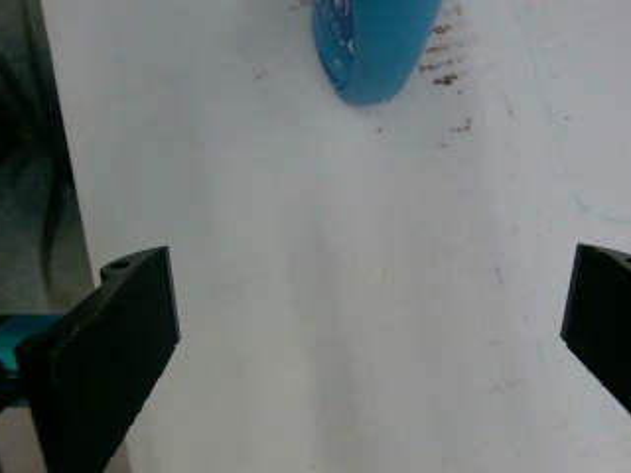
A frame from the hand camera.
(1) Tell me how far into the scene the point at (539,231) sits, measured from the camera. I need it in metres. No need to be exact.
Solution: 0.27 metres
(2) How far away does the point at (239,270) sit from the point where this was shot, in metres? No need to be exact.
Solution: 0.25 metres
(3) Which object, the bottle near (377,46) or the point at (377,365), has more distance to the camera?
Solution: the point at (377,365)
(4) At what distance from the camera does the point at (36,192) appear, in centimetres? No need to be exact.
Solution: 37 centimetres
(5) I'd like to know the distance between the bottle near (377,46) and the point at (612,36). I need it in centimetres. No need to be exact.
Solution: 19 centimetres
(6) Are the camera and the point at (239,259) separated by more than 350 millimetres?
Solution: no
